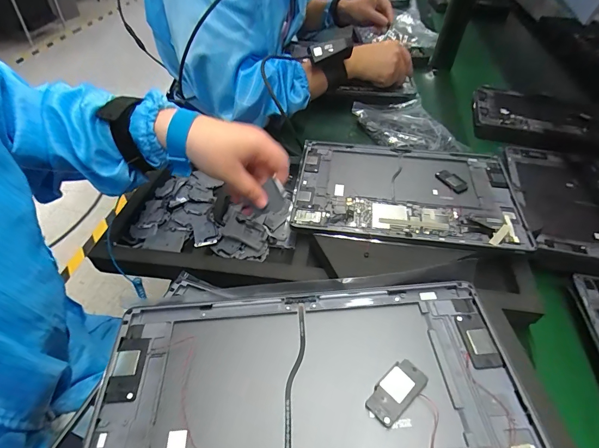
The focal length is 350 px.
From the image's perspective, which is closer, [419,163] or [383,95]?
[419,163]

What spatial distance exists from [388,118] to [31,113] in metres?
0.506

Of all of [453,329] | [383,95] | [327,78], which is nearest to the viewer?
[453,329]

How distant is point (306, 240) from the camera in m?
0.400

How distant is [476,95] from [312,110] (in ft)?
1.066

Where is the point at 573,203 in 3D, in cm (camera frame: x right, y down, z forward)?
(35.4, -2.6, 45.0)

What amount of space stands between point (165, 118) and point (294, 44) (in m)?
0.543

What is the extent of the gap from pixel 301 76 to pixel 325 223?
0.299 m

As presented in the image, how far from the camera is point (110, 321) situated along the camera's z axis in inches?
20.69

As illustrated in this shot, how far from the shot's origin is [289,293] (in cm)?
26.0

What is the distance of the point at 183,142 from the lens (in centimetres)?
32.3

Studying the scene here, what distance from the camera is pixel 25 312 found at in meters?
0.240

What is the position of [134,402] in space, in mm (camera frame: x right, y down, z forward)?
(-102, 110, 214)

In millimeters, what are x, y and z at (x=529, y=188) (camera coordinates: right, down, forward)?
(324, -50, 491)

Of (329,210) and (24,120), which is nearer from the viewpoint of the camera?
(24,120)

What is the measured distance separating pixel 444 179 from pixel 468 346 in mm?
252

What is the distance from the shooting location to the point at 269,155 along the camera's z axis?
13.45 inches

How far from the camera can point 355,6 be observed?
0.733 m

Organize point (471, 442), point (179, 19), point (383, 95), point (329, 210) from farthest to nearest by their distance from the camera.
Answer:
point (383, 95) > point (179, 19) > point (329, 210) > point (471, 442)

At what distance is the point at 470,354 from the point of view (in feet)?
0.745

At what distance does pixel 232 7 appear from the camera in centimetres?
49.6

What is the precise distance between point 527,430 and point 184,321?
224mm

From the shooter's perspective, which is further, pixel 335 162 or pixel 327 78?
pixel 327 78
